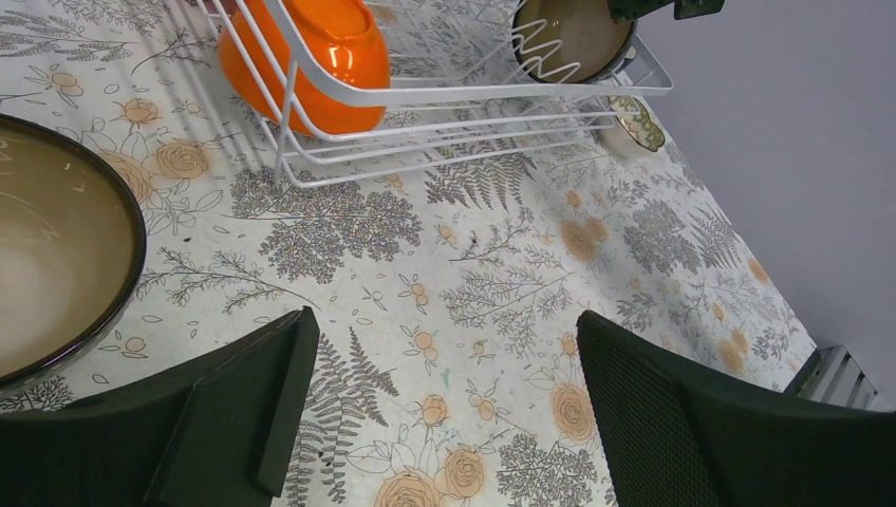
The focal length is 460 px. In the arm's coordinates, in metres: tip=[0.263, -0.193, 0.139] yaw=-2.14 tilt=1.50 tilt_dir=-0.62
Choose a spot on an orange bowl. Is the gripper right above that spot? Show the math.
Orange bowl: pixel (324, 25)
Where the gripper would land: (322, 413)
Offset right in the image: about -0.058 m
Offset up in the image: about 0.199 m
Image right, in the arm's axes = (cos(yaw), sin(yaw)) = (cos(-2.14), sin(-2.14)) = (-0.539, -0.842)
Image up, in the arm's axes = (-sin(yaw), cos(yaw)) = (0.842, -0.539)
Move = offset right * image right + offset up * image up = -0.058 * (-0.539, -0.842) + 0.199 * (0.842, -0.539) = (0.199, -0.058) m
Target = tip + move = (0.263, -0.193) + (0.199, -0.058) = (0.462, -0.251) m
Length of the move = sqrt(0.199^2 + (-0.058)^2) = 0.207 m
Lined up (within 0.02 m)? 0.207 >= 0.02, so no
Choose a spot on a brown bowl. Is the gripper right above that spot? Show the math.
Brown bowl: pixel (73, 229)
Where the gripper would land: (322, 413)
Offset right in the image: about -0.129 m
Offset up in the image: about 0.051 m
Image right, in the arm's axes = (cos(yaw), sin(yaw)) = (cos(-2.14), sin(-2.14)) = (-0.539, -0.842)
Image up, in the arm's axes = (-sin(yaw), cos(yaw)) = (0.842, -0.539)
Move = offset right * image right + offset up * image up = -0.129 * (-0.539, -0.842) + 0.051 * (0.842, -0.539) = (0.112, 0.081) m
Target = tip + move = (0.263, -0.193) + (0.112, 0.081) = (0.375, -0.112) m
Length of the move = sqrt(0.112^2 + 0.081^2) = 0.138 m
Lined up (within 0.02 m)? 0.138 >= 0.02, so no
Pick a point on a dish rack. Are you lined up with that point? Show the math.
Dish rack: pixel (462, 111)
Where the gripper would land: (322, 413)
Offset right in the image: about 0.088 m
Offset up in the image: about 0.303 m
Image right, in the arm's axes = (cos(yaw), sin(yaw)) = (cos(-2.14), sin(-2.14)) = (-0.539, -0.842)
Image up, in the arm's axes = (-sin(yaw), cos(yaw)) = (0.842, -0.539)
Move = offset right * image right + offset up * image up = 0.088 * (-0.539, -0.842) + 0.303 * (0.842, -0.539) = (0.208, -0.237) m
Target = tip + move = (0.263, -0.193) + (0.208, -0.237) = (0.471, -0.430) m
Length of the move = sqrt(0.208^2 + (-0.237)^2) = 0.315 m
Lined up (within 0.02 m)? 0.315 >= 0.02, so no
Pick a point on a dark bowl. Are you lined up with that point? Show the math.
Dark bowl: pixel (592, 36)
Where the gripper would land: (322, 413)
Offset right in the image: about 0.159 m
Offset up in the image: about 0.333 m
Image right, in the arm's axes = (cos(yaw), sin(yaw)) = (cos(-2.14), sin(-2.14)) = (-0.539, -0.842)
Image up, in the arm's axes = (-sin(yaw), cos(yaw)) = (0.842, -0.539)
Move = offset right * image right + offset up * image up = 0.159 * (-0.539, -0.842) + 0.333 * (0.842, -0.539) = (0.195, -0.313) m
Target = tip + move = (0.263, -0.193) + (0.195, -0.313) = (0.458, -0.506) m
Length of the move = sqrt(0.195^2 + (-0.313)^2) = 0.369 m
Lined up (within 0.02 m)? 0.369 >= 0.02, so no
